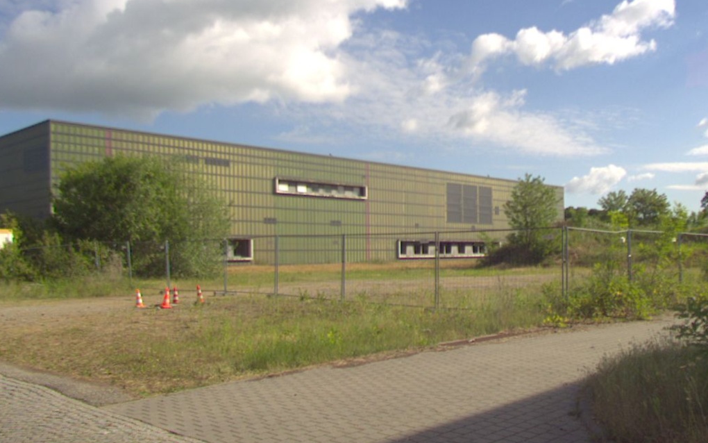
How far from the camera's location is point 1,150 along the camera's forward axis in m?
54.6

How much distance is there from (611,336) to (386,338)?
3767mm

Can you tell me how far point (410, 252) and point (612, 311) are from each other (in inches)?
2302

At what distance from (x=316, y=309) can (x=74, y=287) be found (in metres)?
15.0

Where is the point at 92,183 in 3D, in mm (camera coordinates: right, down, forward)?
(-13113, -1826, 36516)

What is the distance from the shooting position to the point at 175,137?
177 feet

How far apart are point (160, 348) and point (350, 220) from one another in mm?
54778

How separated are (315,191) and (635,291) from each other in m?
50.5

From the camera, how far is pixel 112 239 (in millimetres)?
35066

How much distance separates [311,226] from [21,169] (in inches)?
902

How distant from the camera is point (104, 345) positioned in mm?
12097

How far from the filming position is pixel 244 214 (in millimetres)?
57970

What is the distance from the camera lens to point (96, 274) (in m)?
32.7

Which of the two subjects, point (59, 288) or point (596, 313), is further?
point (59, 288)

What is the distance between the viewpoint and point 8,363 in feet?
34.0

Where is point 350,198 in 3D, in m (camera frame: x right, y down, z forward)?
(-0.29, -2.09, 65.72)

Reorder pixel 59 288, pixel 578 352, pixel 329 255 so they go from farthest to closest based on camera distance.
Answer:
pixel 329 255 > pixel 59 288 > pixel 578 352

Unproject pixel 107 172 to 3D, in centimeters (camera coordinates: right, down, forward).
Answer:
(-1214, -233, 3571)

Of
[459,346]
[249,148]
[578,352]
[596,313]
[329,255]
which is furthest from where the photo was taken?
[329,255]

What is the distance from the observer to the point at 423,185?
240 ft

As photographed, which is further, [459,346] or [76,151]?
[76,151]

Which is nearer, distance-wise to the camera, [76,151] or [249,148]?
[76,151]

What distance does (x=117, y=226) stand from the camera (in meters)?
34.1
